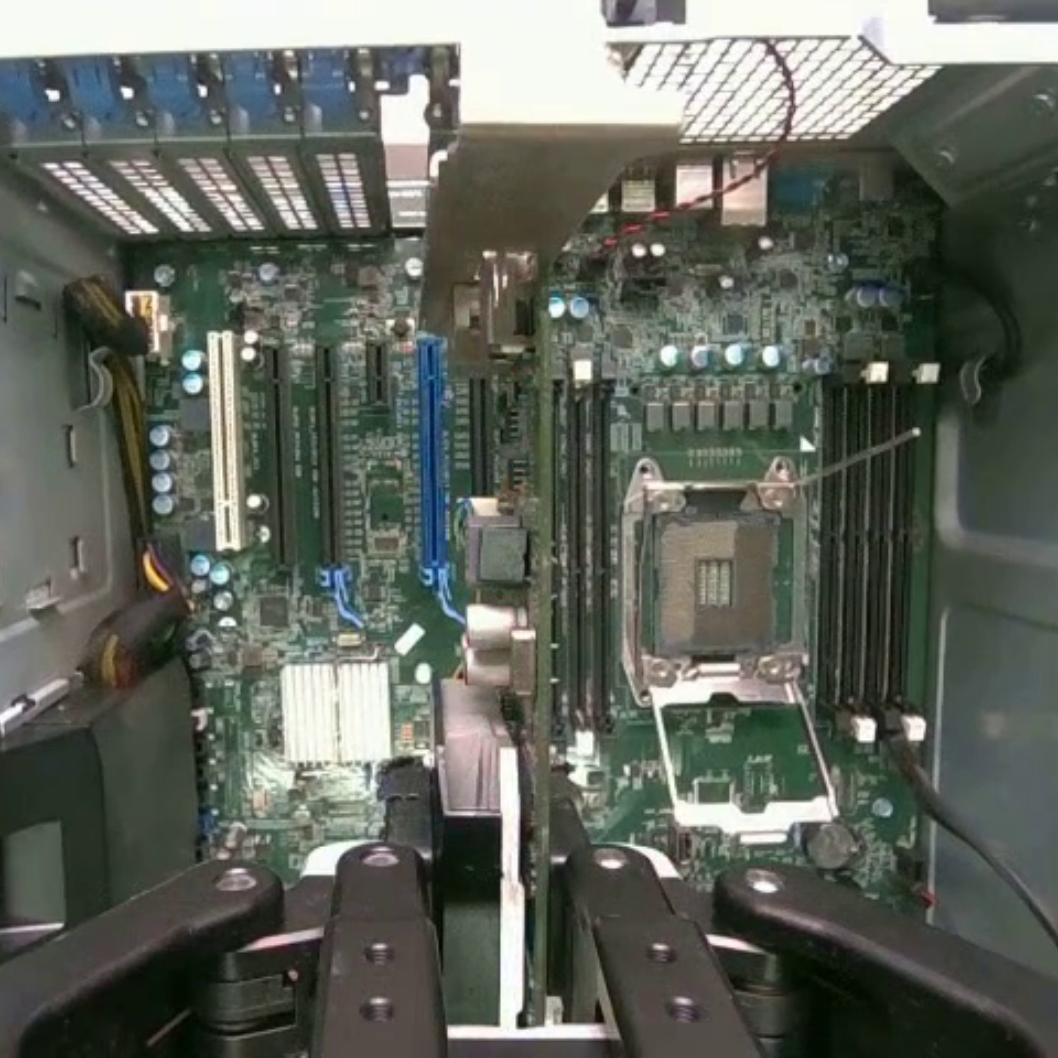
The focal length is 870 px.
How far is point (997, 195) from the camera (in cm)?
28.4
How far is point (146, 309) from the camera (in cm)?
32.2
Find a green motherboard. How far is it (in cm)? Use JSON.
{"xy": [717, 351], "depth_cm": 35.1}
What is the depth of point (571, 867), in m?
0.110
